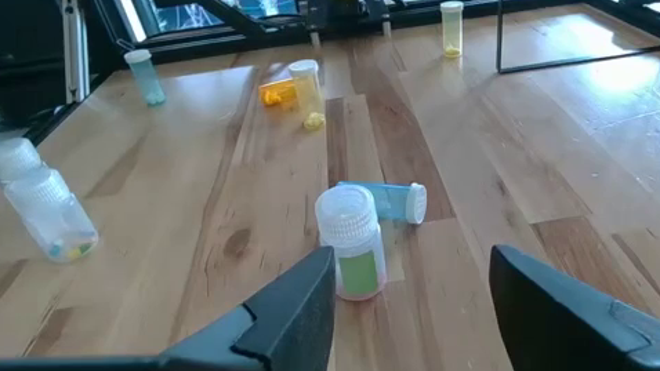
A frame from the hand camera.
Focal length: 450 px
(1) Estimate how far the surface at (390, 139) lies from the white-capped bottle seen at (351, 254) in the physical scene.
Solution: ~190 mm
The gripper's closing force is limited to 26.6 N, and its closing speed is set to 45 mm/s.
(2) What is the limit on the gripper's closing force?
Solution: 26.6 N
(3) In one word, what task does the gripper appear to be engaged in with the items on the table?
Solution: Grasping
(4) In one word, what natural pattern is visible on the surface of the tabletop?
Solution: Woodgrain
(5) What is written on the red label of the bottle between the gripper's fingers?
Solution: The label is green, not red.
